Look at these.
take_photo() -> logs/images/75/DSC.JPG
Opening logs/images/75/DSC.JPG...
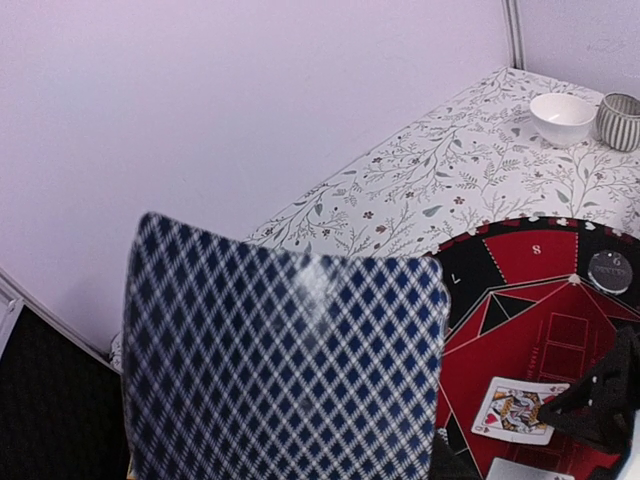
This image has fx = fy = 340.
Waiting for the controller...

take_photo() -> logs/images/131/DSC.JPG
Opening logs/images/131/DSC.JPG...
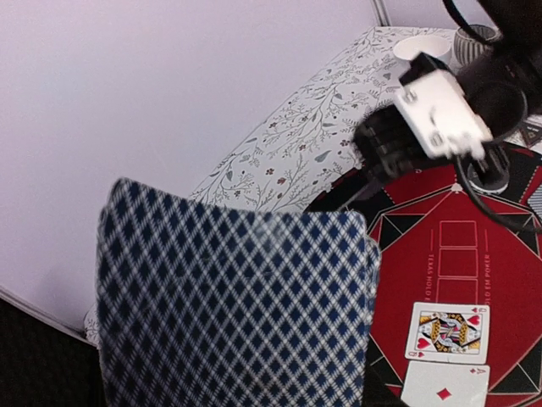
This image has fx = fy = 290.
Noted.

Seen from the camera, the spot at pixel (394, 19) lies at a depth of 72.7cm.
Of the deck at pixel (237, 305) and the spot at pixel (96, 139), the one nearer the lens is the deck at pixel (237, 305).
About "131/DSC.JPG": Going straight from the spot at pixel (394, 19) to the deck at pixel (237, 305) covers 97.7cm.
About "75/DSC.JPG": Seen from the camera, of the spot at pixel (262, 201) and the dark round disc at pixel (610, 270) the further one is the spot at pixel (262, 201).
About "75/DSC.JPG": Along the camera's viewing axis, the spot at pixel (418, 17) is 55.1cm out.
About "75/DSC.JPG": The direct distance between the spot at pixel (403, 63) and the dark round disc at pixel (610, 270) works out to 50.6cm.
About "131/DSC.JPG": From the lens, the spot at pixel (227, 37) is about 51.6cm away.
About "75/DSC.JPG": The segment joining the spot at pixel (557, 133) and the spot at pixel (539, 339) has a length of 33.7cm.
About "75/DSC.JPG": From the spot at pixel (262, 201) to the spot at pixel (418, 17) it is 46.9cm.
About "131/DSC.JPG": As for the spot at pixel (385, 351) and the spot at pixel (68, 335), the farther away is the spot at pixel (68, 335).
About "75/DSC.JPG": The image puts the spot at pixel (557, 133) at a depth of 43.2cm.
